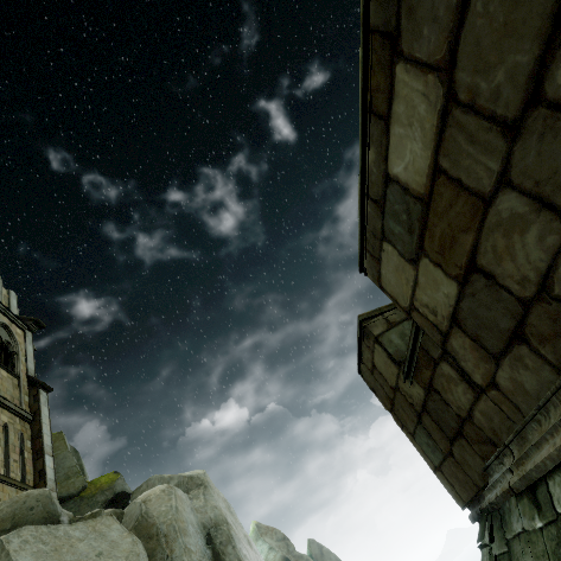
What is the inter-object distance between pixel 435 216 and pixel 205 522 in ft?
60.8

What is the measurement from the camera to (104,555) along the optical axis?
37.8 ft

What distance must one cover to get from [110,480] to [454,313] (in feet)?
77.0

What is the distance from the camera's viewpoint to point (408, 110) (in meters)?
2.08

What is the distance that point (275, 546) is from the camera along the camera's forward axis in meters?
60.6

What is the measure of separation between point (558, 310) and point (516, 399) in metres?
0.89

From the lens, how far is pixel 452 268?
2.37 meters

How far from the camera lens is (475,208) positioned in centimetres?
197

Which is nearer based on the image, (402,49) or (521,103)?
(521,103)

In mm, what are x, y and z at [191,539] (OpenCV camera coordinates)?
(-3182, 9468, 14736)

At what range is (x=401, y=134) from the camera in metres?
2.23

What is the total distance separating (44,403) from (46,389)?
2.79 feet

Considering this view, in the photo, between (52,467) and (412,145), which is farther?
(52,467)

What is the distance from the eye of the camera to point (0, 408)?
695 inches

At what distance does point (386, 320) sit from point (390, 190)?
2083 millimetres

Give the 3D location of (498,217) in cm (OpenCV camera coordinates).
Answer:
(112, -33, 185)

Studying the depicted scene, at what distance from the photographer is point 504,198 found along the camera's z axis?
1767 millimetres

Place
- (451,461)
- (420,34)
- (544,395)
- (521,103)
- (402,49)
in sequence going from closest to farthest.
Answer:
1. (521,103)
2. (420,34)
3. (402,49)
4. (544,395)
5. (451,461)

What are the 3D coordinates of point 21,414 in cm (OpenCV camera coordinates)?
(-1184, 611, 1876)

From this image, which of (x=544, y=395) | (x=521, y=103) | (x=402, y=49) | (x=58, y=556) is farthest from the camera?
(x=58, y=556)

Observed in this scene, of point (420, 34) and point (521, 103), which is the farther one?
point (420, 34)

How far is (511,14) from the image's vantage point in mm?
1347

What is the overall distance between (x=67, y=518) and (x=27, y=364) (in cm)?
1118
